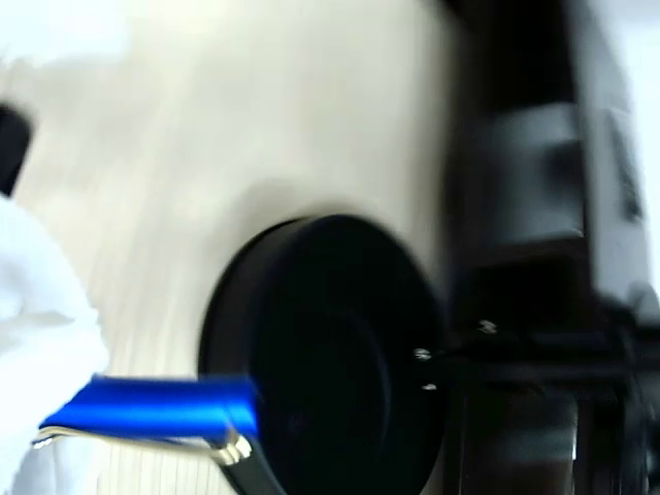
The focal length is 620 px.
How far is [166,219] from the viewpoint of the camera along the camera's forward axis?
237 mm

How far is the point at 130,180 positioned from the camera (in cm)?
22.4

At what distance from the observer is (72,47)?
0.664 ft

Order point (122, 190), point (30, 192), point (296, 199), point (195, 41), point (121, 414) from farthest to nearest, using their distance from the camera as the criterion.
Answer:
point (296, 199) → point (195, 41) → point (122, 190) → point (30, 192) → point (121, 414)

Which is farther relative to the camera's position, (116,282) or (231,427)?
(116,282)

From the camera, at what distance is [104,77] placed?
0.706ft

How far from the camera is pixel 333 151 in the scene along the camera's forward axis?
328 mm

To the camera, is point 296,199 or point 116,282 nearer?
point 116,282

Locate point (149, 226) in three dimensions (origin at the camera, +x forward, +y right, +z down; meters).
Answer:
(0.229, -0.082, -0.014)

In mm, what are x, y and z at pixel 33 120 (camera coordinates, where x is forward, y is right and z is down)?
(188, -119, -52)

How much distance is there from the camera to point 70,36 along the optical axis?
0.201 m

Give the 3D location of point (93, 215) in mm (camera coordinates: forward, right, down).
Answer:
(208, -98, -17)

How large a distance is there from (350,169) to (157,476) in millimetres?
197

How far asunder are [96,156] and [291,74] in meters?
0.130

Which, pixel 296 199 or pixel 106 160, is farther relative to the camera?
pixel 296 199

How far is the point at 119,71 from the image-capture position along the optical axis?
0.726ft

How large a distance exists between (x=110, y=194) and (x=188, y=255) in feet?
0.143

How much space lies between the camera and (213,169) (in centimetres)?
26.0

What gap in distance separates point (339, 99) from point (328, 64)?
2.2 cm

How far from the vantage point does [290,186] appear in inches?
11.71

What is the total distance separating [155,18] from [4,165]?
0.101 meters

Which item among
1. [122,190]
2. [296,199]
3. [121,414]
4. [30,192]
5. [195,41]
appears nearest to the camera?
[121,414]

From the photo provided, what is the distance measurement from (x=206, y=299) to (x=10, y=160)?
0.344ft
